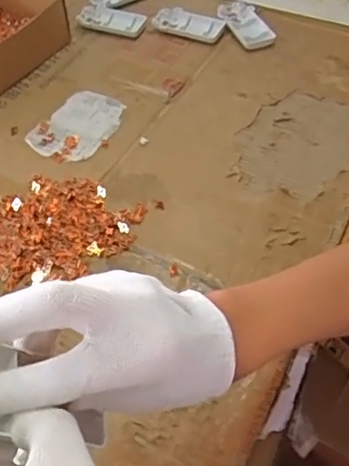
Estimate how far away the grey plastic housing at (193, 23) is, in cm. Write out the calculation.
Edge pixels: (152, 17), (223, 34)
True size ≈ 10.0 cm
Size in pixels = sqrt((223 - 152)^2 + (34 - 17)^2) = 73 px
Focal length ≈ 550 px
Depth = focal length * true size / size in pixels = 550 * 10.0 / 73 = 75.3 cm
